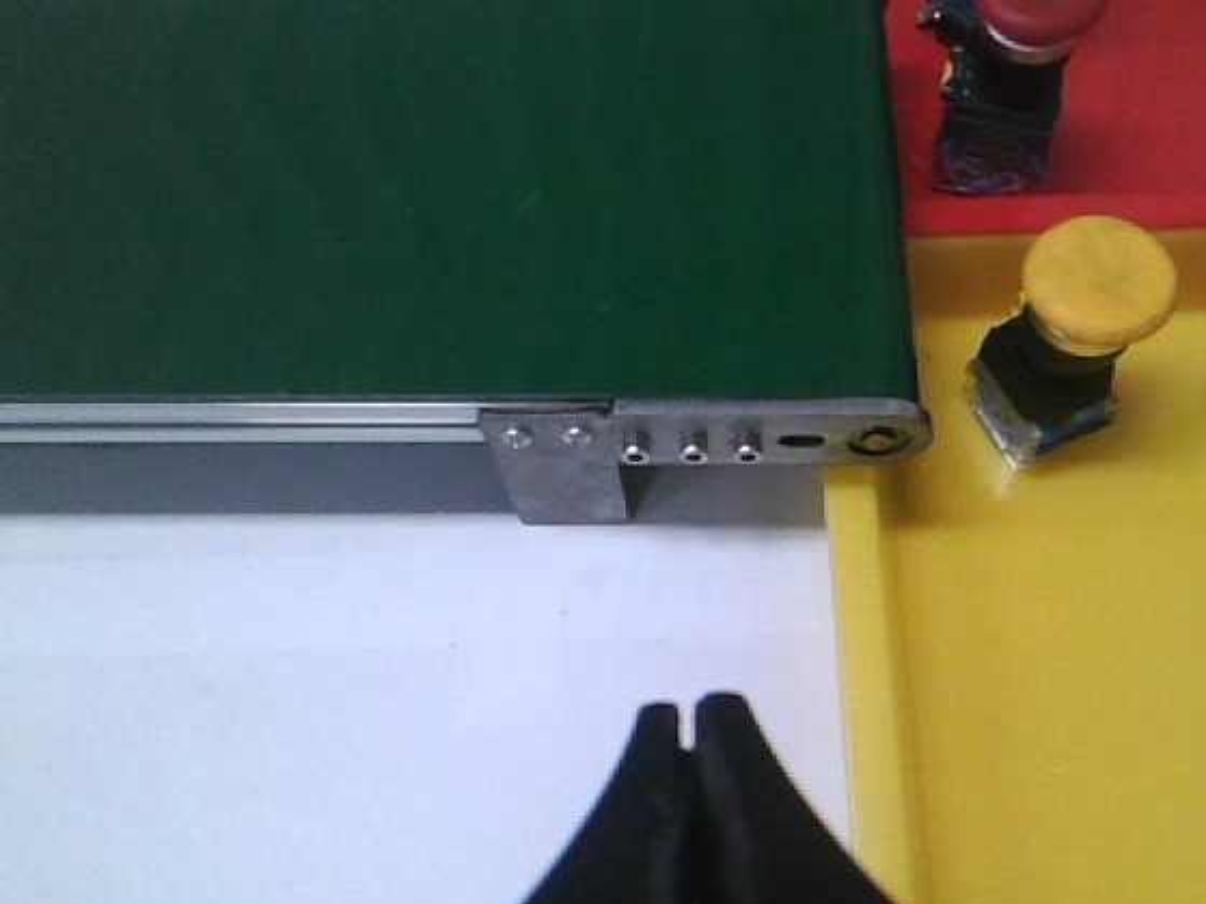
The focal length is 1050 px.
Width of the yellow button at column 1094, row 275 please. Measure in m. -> Just about 0.037 m.
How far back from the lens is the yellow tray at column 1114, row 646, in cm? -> 30.3 cm or so.
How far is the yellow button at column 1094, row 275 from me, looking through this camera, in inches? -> Estimated at 10.4 in.
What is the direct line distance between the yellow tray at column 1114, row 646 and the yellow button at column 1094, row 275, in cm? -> Looks like 10.7 cm.
